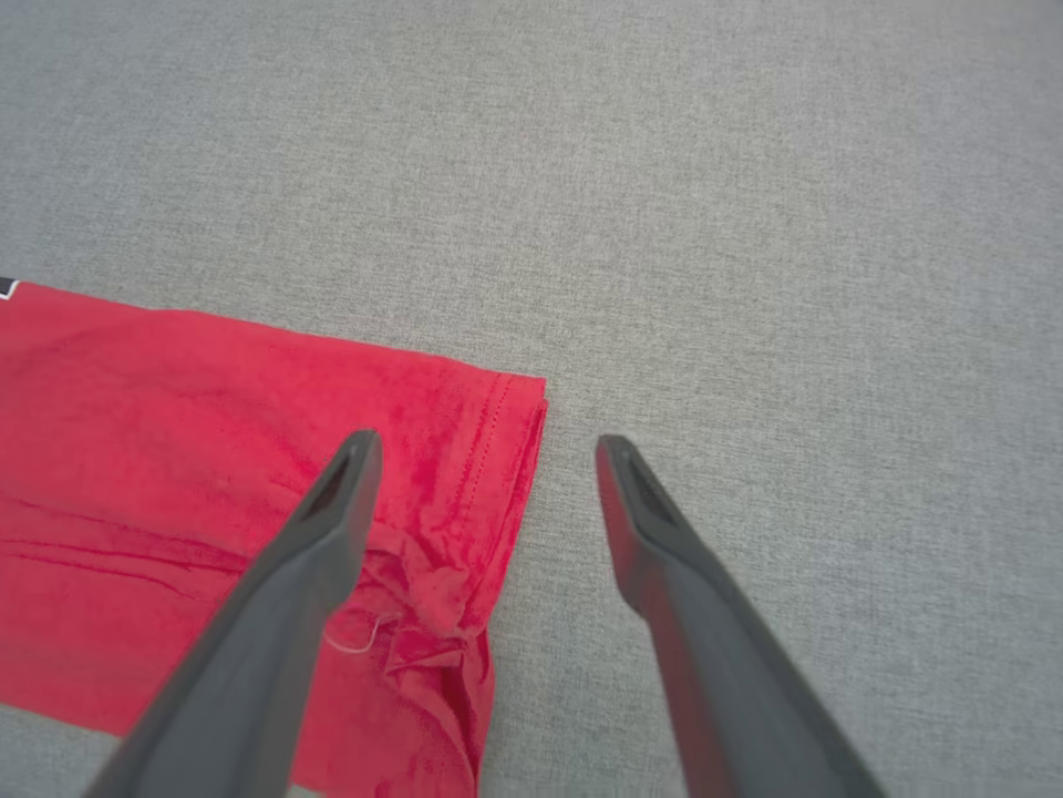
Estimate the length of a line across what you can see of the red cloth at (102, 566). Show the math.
Physical size ≈ 14.3 cm
Edges: (70, 721), (157, 312)
Apparent size = √((157 - 70)² + (721 - 312)²) = 418 px
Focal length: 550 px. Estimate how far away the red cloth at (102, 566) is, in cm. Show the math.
Distance = focal length × physical size / apparent size = 550 × 14.3 / 418 = 18.8 cm
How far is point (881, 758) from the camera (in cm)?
16.0
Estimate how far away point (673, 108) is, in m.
0.235
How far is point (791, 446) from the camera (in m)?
0.186
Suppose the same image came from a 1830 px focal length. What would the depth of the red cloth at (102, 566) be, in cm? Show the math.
Distance = focal length × physical size / apparent size = 1830 × 14.3 / 418 = 62.6 cm
